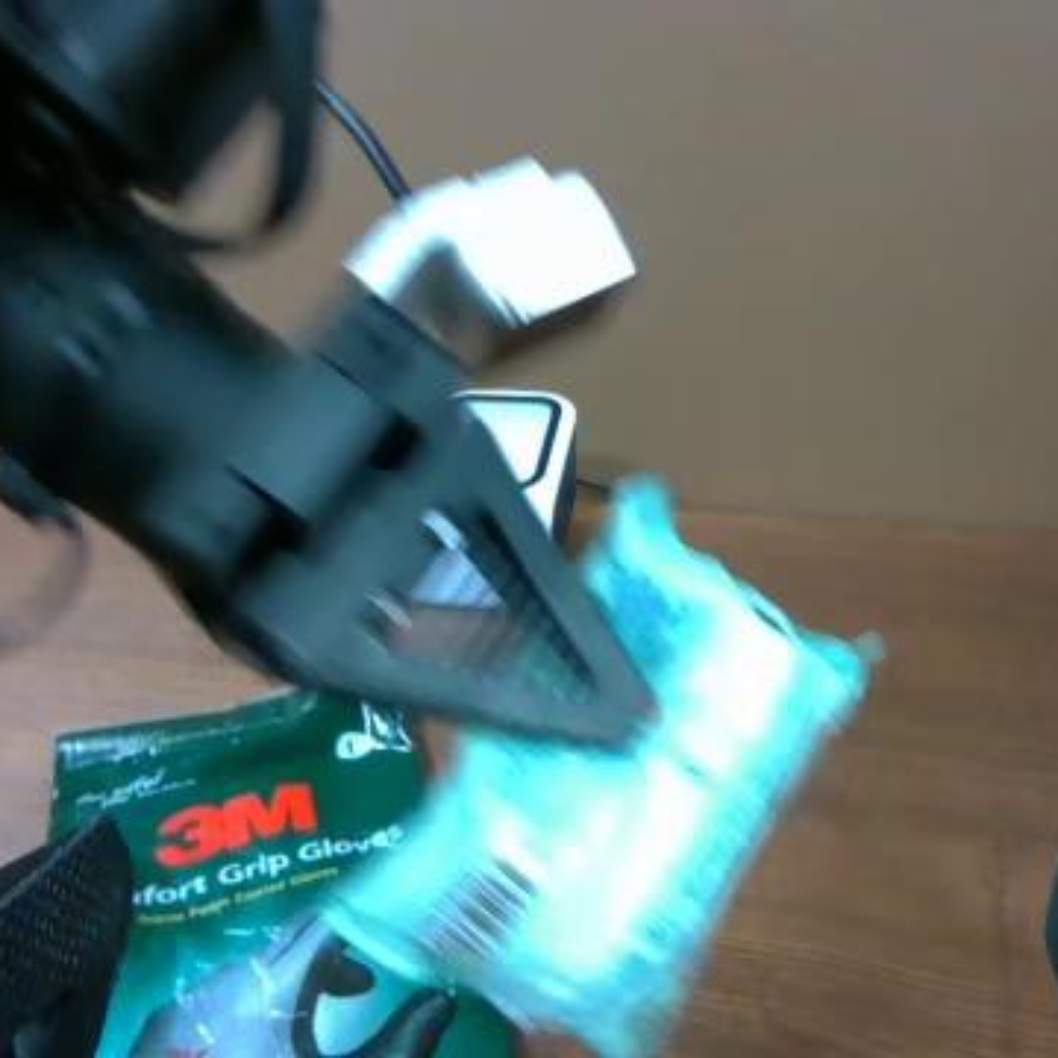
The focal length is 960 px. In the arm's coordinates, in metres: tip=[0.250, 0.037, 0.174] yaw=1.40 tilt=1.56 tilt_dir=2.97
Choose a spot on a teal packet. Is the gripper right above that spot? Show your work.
Teal packet: pixel (257, 794)
Spot straight below the gripper: below the picture
Gap right in the picture: about -0.131 m
Gap up in the picture: about 0.211 m
Picture right, in the arm's axes = (cos(yaw), sin(yaw)) = (cos(1.40), sin(1.40)) = (0.170, 0.985)
Picture up, in the arm's axes = (-sin(yaw), cos(yaw)) = (-0.985, 0.170)
Move = gap right * picture right + gap up * picture up = -0.131 * (0.170, 0.985) + 0.211 * (-0.985, 0.170) = (-0.230, -0.093) m
Goal = tip + move = (0.250, 0.037) + (-0.230, -0.093) = (0.020, -0.056) m
Distance to move = sqrt((-0.230)^2 + (-0.093)^2) = 0.248 m
Lined up (within 0.02 m)? 0.248 >= 0.02, so no
